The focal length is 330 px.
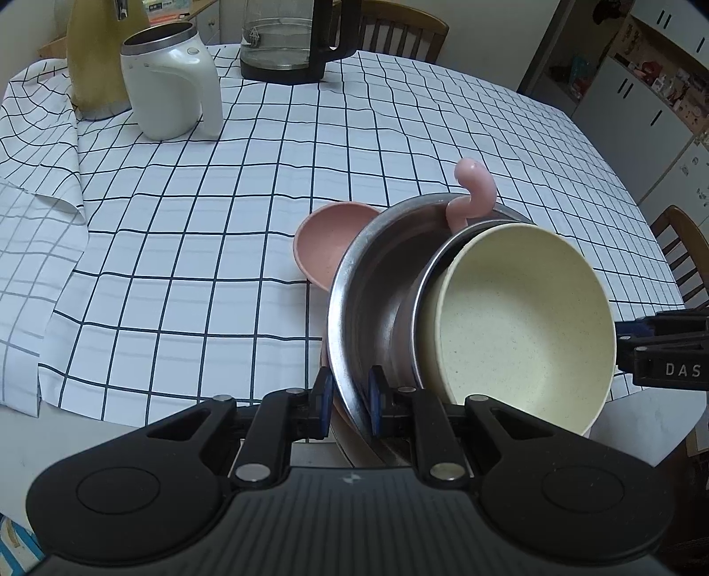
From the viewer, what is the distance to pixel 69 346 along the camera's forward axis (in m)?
0.19

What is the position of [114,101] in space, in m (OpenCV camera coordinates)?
(-0.341, -0.279, 0.325)

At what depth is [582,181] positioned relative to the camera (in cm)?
46.9

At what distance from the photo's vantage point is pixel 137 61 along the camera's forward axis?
22.0 cm

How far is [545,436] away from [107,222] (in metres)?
0.37

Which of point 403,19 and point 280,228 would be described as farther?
point 403,19

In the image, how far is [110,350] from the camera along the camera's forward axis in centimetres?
20.6

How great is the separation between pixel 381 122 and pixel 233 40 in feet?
3.41

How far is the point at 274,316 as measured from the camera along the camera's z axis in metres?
0.25

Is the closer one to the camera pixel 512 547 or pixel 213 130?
pixel 512 547

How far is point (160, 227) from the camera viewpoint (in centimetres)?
26.8

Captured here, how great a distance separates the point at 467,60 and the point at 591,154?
851mm

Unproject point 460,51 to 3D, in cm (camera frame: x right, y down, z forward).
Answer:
(45.1, -100.6, 104.0)

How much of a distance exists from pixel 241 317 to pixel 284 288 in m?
0.04

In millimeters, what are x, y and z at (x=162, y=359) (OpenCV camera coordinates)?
(-139, 47, 214)

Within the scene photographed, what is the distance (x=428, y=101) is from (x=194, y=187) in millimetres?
395

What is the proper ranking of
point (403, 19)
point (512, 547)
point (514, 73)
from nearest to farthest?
point (512, 547), point (403, 19), point (514, 73)

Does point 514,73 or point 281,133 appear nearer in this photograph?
point 281,133

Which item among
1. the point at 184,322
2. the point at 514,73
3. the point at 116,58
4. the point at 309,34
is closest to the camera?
the point at 184,322

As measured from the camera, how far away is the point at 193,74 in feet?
0.83

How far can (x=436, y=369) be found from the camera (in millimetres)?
123

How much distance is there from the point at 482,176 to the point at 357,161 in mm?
219

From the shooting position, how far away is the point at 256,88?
40.6 centimetres
